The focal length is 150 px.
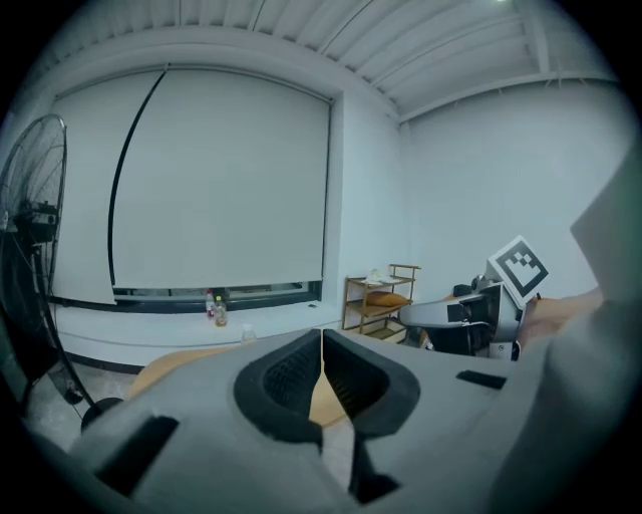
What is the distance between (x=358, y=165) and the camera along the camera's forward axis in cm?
129.9

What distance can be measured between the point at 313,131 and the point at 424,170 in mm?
1396

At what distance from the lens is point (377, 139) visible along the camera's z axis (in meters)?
1.417

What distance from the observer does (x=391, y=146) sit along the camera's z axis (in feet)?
5.073

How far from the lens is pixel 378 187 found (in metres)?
1.451

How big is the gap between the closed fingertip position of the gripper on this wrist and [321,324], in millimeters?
1262

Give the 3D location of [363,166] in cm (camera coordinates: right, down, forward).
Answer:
(40.3, -89.1, 133.1)

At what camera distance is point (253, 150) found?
100.3 cm

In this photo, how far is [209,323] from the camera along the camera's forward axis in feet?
2.927

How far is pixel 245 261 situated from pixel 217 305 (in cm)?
38.1

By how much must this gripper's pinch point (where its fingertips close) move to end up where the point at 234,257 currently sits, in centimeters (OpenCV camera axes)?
(-67.1, -4.9, 93.6)

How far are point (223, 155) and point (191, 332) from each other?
1284 millimetres

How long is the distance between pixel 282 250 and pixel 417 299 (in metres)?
1.683

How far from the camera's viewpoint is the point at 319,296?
1.534 metres

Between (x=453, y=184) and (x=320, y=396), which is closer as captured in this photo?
(x=320, y=396)

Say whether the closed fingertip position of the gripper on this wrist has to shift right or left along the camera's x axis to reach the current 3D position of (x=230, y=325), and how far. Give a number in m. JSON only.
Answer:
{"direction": "left", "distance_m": 0.667}

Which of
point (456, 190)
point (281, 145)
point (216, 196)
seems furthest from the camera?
point (456, 190)

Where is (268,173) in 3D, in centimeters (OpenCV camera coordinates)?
(-43.7, -67.7, 109.7)

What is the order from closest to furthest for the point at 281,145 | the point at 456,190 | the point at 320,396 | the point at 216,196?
the point at 320,396, the point at 216,196, the point at 281,145, the point at 456,190

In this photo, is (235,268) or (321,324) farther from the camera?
(321,324)

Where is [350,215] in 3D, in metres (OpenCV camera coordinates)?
(0.247, -0.366, 1.295)

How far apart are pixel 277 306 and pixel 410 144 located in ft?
8.420

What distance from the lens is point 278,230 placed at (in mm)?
1200

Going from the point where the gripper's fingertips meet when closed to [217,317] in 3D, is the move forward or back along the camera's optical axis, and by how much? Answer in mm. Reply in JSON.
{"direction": "forward", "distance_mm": 767}

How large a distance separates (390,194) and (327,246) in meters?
0.961

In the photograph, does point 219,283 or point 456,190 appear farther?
point 456,190

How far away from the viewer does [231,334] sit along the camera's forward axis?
86.9 centimetres
